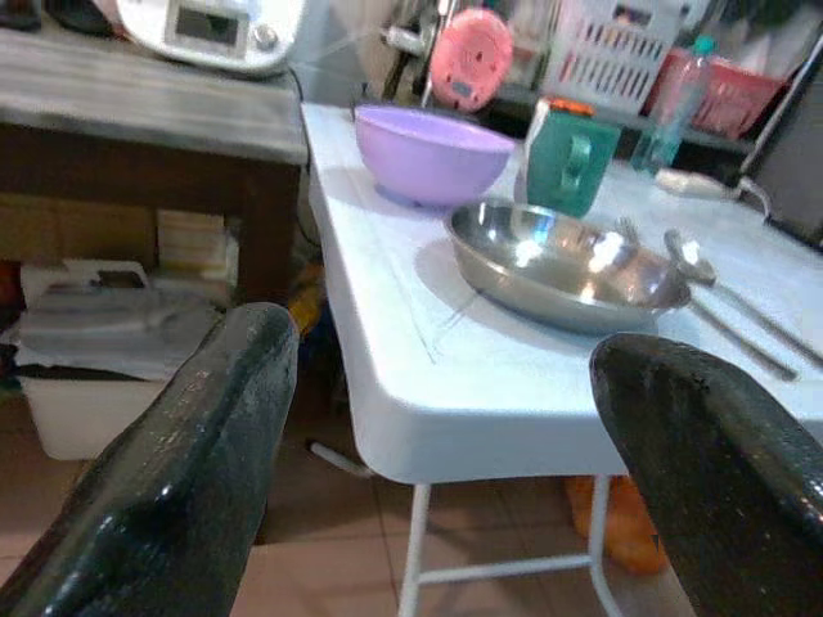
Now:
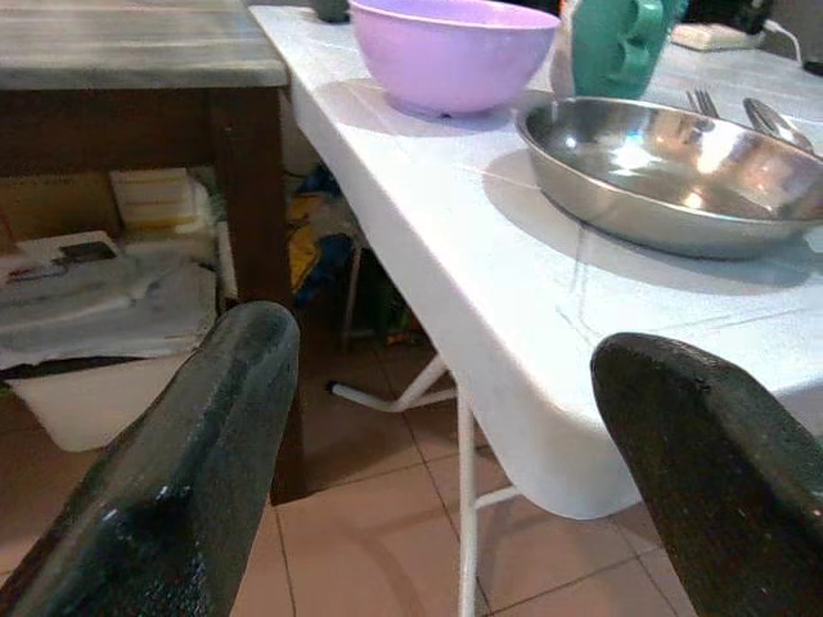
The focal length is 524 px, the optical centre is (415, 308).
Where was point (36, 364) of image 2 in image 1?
[48, 366]
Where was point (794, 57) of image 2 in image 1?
[762, 212]
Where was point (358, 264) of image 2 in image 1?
hidden
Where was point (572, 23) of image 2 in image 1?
[530, 151]
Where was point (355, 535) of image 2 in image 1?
[299, 591]
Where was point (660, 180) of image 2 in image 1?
[555, 272]
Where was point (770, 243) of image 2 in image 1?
[601, 322]
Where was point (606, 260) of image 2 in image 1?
[480, 317]
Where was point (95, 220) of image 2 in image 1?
[136, 253]
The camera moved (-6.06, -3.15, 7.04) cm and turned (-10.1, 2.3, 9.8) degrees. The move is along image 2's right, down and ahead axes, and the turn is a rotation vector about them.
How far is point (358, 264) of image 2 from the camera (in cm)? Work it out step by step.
Match in image 1: hidden, so can't triangulate
Depth ~ 104.2 cm
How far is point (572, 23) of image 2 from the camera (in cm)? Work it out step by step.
Match in image 1: (530, 151)
Lens distortion: small
Without the rotation = (530, 151) rotated by (10.1, -2.3, -9.8) degrees = (478, 28)
Disparity in x = 478 - 572 = -94 px
Pixels from centre = 478 - 415 = 63 px
Depth = (focal length * move right - pixels from centre * move ahead) / disparity = (524 * (-6.06) - 63 * 7.04) / (-94) = (-3175.44 - 443.52) / (-94) = -3618.96 / (-94) = 38.5 cm
